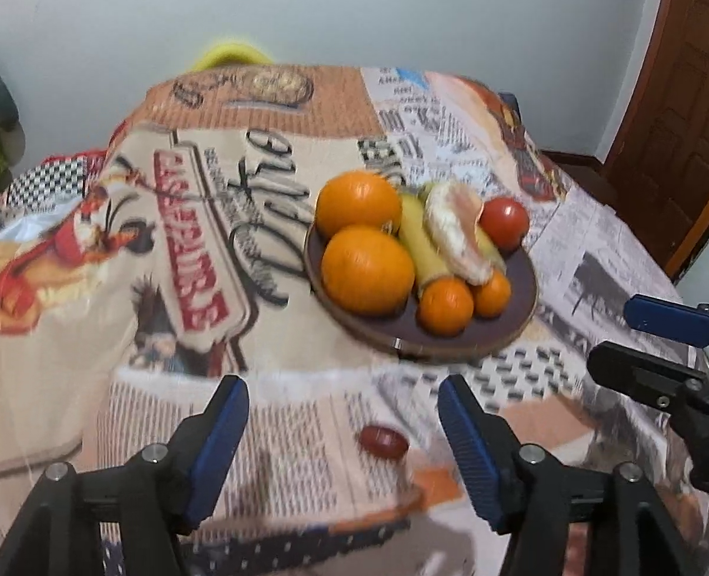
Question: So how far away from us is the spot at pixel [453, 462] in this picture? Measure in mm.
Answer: 192 millimeters

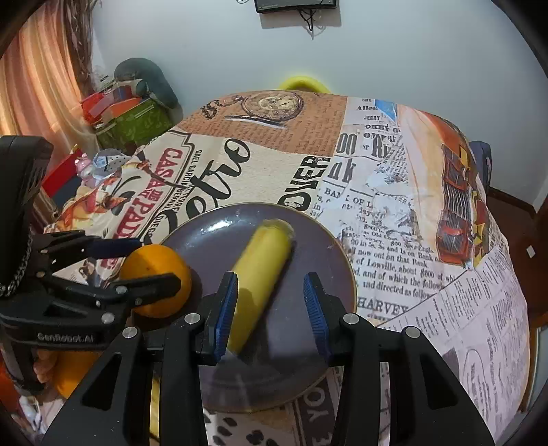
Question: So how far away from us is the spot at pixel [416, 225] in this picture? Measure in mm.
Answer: 199 millimeters

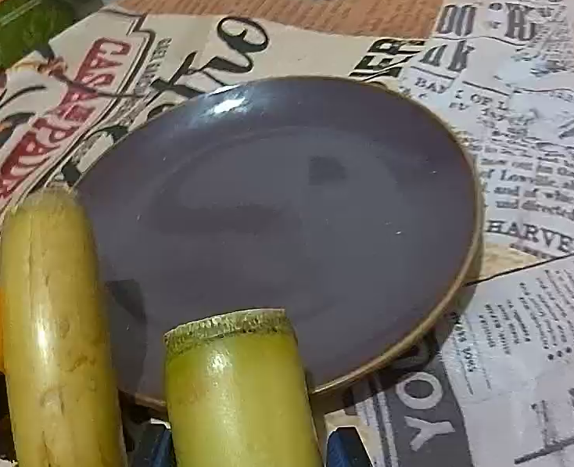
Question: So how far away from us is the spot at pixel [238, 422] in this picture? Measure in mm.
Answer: 94 millimeters

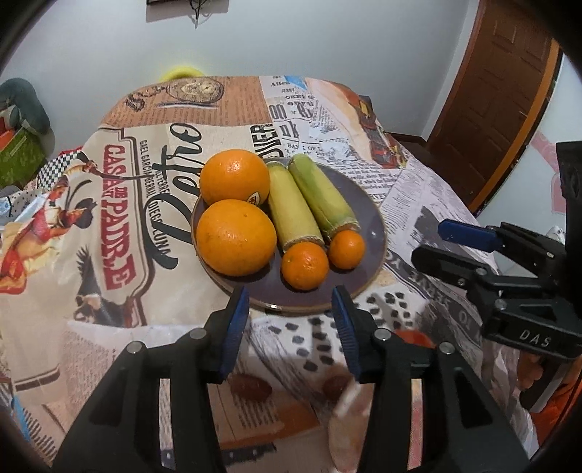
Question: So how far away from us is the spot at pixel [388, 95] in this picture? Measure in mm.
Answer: 1381 millimeters

